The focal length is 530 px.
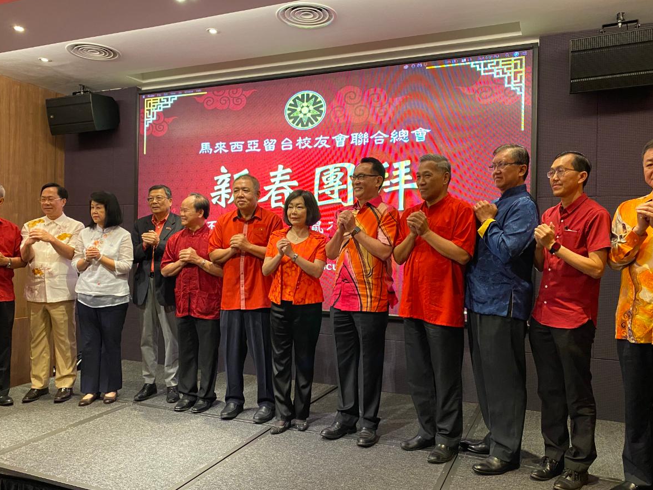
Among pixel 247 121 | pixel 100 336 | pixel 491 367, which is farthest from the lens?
pixel 247 121

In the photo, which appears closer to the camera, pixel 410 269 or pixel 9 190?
pixel 410 269

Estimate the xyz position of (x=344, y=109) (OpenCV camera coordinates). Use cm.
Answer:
(15, -112, 437)

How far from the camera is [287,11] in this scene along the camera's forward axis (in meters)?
3.72

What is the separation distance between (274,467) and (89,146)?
4.16 m

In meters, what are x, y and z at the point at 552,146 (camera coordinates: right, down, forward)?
(1.62, -0.71, 3.78)

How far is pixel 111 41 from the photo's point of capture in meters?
4.29

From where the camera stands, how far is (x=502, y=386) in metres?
2.60

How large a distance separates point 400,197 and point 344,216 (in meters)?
1.45

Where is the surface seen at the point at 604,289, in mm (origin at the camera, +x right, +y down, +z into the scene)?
(1924, 305, 3645)

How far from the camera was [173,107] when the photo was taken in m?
5.04

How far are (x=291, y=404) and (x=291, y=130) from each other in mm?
2388

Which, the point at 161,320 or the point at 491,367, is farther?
the point at 161,320

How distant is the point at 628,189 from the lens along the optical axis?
3609 mm

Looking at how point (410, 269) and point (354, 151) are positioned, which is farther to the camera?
point (354, 151)

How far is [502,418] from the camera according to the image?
2609 millimetres

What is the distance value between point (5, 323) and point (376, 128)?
313 centimetres

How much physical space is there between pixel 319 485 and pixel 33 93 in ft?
16.1

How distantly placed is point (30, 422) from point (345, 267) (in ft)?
7.39

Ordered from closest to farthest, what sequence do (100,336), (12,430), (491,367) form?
(491,367)
(12,430)
(100,336)

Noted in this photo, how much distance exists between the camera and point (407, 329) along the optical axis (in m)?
2.89

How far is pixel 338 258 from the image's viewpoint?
10.0ft

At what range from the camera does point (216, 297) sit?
354cm
